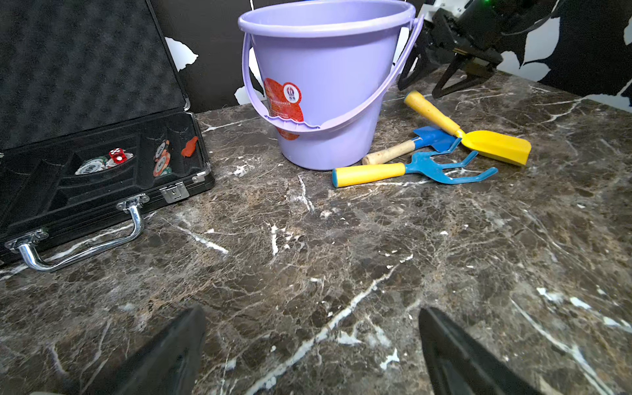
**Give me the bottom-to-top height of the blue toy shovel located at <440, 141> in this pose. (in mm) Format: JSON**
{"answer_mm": 21}

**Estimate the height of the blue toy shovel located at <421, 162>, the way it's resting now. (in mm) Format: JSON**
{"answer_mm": 22}

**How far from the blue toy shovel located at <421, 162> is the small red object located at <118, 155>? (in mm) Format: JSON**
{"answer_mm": 469}

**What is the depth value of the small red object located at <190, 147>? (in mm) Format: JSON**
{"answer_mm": 368}

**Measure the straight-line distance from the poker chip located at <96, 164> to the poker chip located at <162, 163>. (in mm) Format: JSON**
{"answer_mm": 125}

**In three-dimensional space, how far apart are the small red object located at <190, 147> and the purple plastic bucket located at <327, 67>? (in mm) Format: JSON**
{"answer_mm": 264}

